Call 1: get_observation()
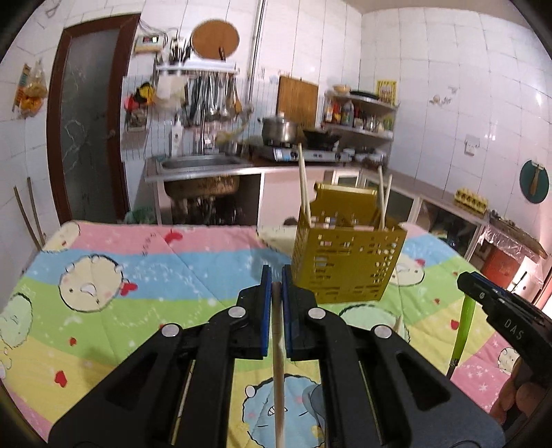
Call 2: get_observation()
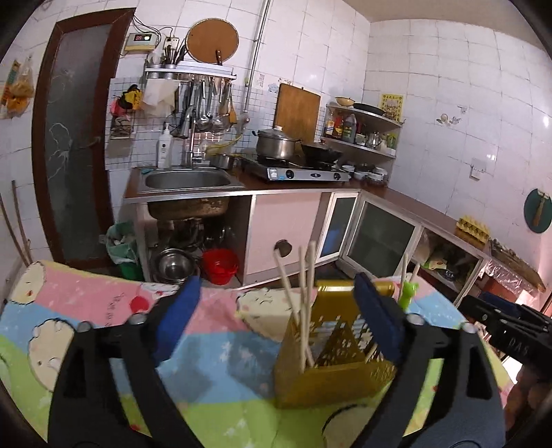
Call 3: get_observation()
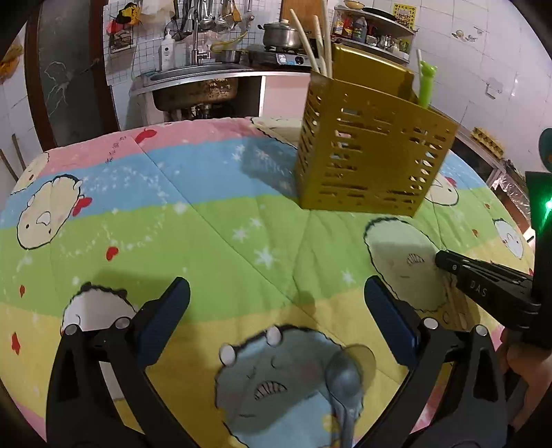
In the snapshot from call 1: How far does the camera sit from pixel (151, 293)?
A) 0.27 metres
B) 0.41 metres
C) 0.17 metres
A
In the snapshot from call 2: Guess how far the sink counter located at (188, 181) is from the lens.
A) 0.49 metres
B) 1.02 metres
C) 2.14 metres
B
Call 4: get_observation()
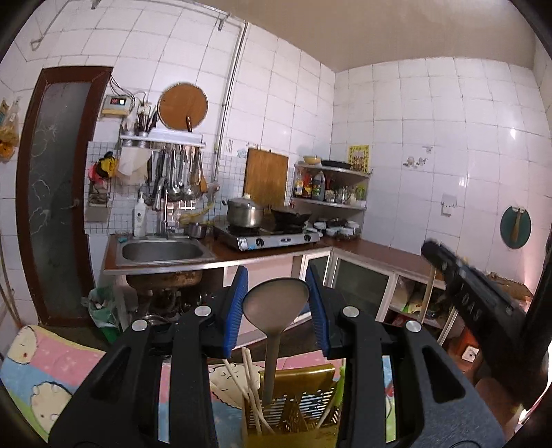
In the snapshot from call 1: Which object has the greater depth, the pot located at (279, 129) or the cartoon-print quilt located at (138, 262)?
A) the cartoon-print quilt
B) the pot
B
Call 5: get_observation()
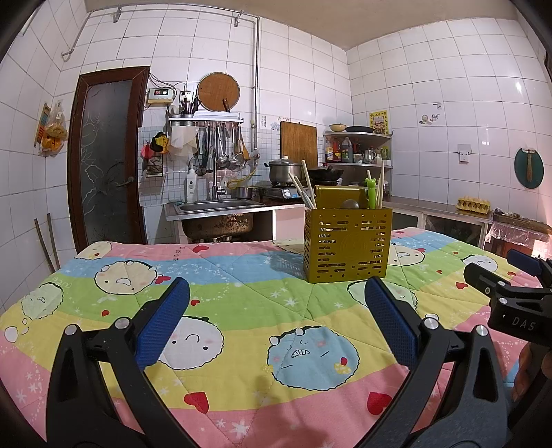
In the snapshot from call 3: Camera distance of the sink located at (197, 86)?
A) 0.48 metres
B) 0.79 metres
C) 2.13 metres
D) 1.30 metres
B
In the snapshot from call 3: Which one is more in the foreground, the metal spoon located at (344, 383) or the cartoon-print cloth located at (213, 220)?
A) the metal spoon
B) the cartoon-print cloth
A
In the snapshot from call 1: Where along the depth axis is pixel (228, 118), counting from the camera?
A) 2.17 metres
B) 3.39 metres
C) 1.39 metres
C
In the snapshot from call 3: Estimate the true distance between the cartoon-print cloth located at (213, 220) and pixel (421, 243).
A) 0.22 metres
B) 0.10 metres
A
